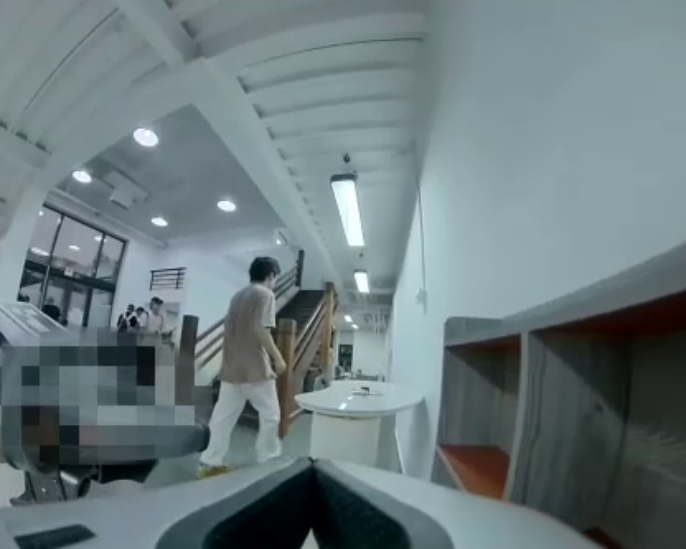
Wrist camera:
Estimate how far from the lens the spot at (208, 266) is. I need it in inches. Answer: It's roughly 126.6 inches from the lens.
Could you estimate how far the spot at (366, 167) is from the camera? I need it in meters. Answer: About 2.142 meters from the camera.
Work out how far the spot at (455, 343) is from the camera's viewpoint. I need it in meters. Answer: The depth is 0.415 meters.
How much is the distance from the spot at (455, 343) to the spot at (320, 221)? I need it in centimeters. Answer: It's about 276.2 centimeters.
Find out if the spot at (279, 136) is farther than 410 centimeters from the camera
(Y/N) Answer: N
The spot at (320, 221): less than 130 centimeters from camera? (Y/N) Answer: N
